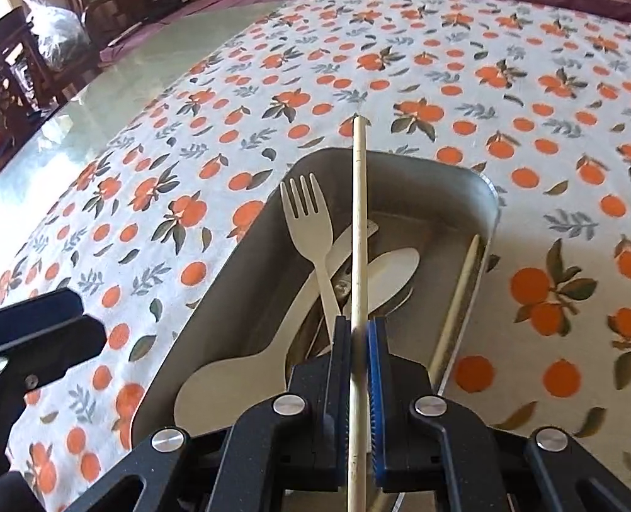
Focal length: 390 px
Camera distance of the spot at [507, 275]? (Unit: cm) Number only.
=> 20.9
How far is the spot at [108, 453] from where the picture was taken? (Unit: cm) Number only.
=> 20.3
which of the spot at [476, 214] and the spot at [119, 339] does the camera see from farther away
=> spot at [119, 339]
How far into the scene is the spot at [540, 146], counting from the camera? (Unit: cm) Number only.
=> 26.1
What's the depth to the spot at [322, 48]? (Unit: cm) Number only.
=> 44.8
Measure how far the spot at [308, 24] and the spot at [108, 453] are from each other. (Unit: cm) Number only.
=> 59.4
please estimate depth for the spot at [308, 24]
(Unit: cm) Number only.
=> 52.4
